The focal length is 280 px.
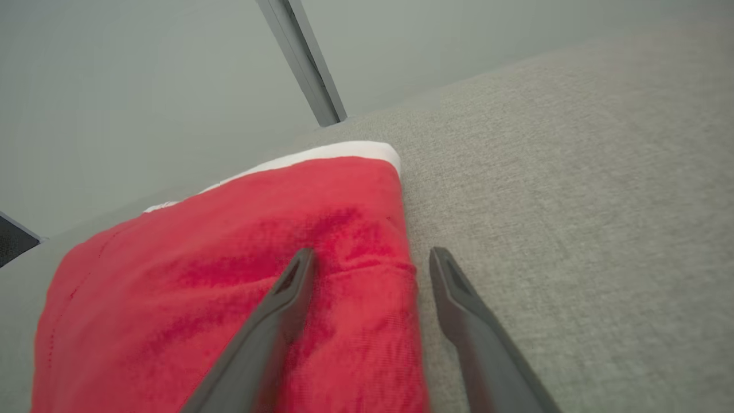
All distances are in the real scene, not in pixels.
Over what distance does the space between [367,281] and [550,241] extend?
71 millimetres

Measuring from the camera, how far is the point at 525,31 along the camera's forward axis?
0.466 m

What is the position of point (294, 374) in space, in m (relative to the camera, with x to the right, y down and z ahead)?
(-0.020, 0.041, 0.079)

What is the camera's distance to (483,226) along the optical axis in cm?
12.0

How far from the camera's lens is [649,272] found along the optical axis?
0.283ft

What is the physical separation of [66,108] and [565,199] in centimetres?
85.9

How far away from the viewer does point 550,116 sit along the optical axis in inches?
6.31

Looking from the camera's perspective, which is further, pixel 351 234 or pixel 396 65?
pixel 396 65

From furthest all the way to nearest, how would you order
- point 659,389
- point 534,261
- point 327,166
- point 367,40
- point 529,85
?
1. point 367,40
2. point 529,85
3. point 327,166
4. point 534,261
5. point 659,389

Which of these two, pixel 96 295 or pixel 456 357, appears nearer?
pixel 456 357

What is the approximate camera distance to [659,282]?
0.084 metres

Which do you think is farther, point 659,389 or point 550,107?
point 550,107

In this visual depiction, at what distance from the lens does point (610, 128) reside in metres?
0.137

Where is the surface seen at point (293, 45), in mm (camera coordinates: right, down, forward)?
(-130, -328, 493)

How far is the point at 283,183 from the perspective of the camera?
0.127 m

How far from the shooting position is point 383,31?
0.472m

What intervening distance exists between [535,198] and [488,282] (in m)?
0.048

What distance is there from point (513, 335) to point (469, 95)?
193 mm

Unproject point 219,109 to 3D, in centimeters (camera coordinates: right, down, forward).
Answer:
(-29.5, -24.4, 56.2)

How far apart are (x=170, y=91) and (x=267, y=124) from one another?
0.188 meters

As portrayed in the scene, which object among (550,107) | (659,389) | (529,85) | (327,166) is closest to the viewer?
(659,389)

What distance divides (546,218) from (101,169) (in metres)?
0.895

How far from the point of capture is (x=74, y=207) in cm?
72.8
